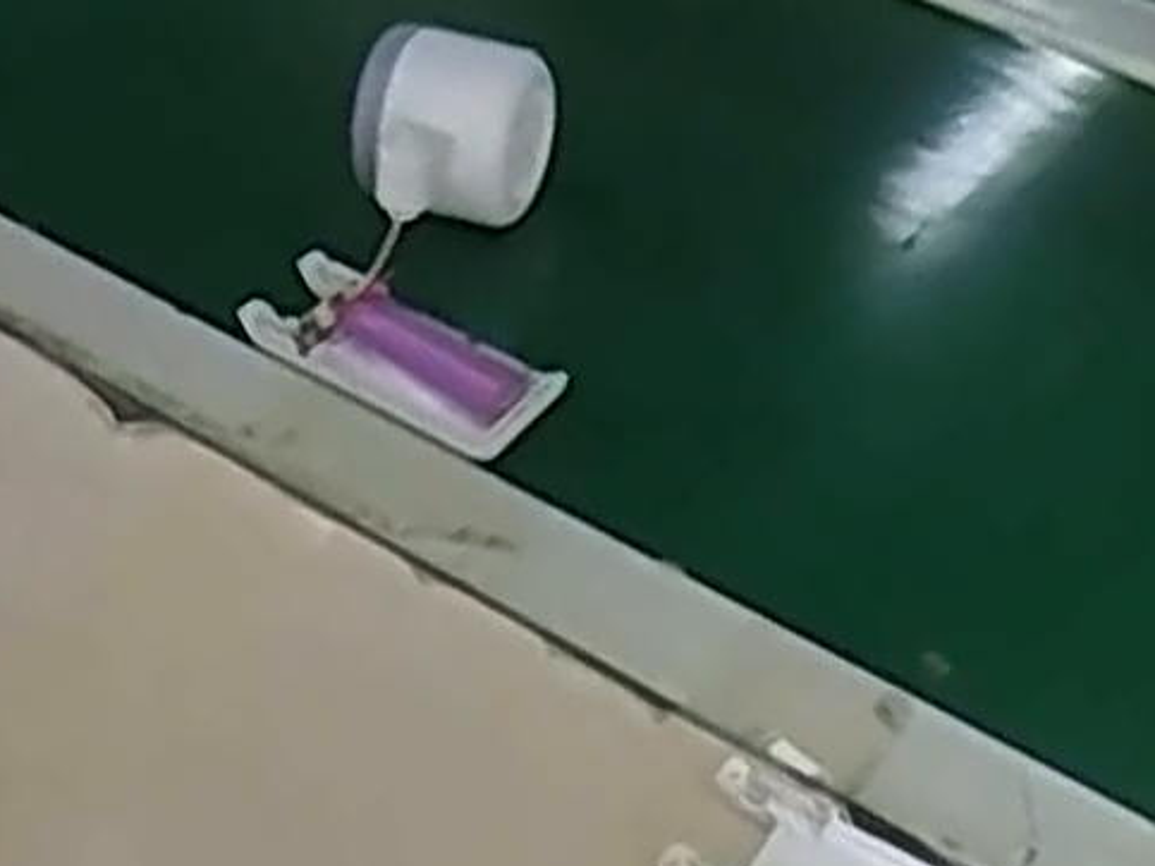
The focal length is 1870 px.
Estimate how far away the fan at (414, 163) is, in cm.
60.7
